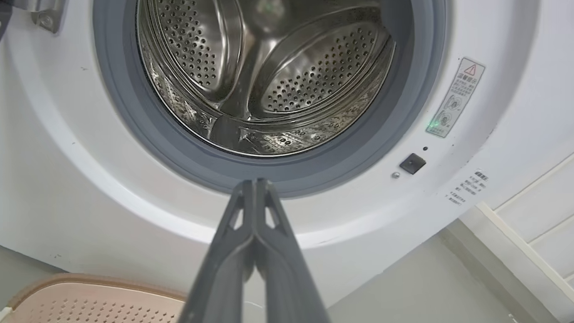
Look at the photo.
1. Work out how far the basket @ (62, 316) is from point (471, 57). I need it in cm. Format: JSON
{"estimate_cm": 59.2}
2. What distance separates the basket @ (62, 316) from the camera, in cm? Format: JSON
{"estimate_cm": 39.3}
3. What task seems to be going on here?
Loading or unloading a washing machine
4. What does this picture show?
A gripper is positioned in front of an open front-loading washing machine with an empty-looking metal drum, and part of a pinkish-tan basket is visible at the lower left.
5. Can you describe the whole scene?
A white front-loading washing machine stands open, showing its shiny perforated metal drum and grey rubber seal. Dark gripper fingers reach in from the bottom of the view, and a pinkish-tan basket with small holes sits at the lower left. Pale flooring and a white wall or panel are visible at the right.
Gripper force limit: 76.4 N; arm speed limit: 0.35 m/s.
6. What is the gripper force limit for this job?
The gripper force limit is 76.4 N.
